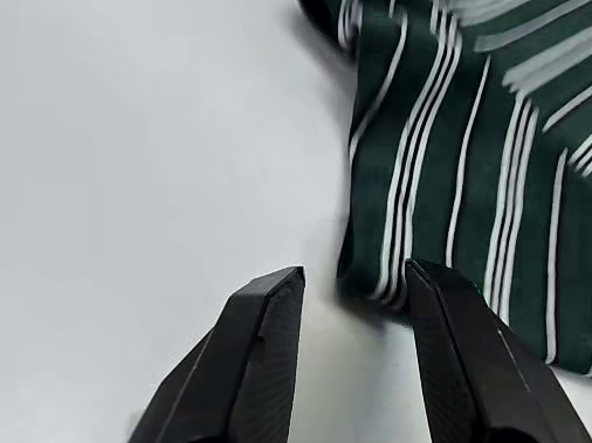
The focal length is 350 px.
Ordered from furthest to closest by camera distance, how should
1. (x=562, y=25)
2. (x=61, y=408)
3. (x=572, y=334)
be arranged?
(x=562, y=25) > (x=572, y=334) > (x=61, y=408)

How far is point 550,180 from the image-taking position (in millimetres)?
144

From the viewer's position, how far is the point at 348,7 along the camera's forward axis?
0.158 meters

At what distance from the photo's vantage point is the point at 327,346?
107 mm

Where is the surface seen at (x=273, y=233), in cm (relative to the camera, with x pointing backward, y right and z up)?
(-12.1, -0.8, -0.4)

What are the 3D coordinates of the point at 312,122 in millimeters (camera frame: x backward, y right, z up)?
(-147, 7, 40)

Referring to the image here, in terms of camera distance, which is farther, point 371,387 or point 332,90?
point 332,90

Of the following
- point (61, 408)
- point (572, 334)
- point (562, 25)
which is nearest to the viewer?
point (61, 408)

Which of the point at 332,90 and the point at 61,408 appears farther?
the point at 332,90

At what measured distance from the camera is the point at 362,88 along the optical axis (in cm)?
14.2

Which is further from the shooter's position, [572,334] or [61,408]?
[572,334]

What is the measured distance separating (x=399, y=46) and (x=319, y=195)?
0.067 m

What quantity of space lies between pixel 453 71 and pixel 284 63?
0.069 metres

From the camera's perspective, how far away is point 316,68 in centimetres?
16.0

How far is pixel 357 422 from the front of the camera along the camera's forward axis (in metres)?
0.097

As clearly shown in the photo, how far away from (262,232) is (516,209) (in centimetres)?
10.0

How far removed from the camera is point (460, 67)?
0.149 metres

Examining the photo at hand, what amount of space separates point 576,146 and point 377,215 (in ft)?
0.363

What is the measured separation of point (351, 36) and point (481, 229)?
0.097 meters

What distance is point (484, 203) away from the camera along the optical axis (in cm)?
12.9

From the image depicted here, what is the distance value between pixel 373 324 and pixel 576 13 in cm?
19.8

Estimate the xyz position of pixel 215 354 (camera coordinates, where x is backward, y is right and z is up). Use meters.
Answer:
(-0.060, -0.014, -0.023)

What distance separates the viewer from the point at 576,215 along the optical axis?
0.140 metres
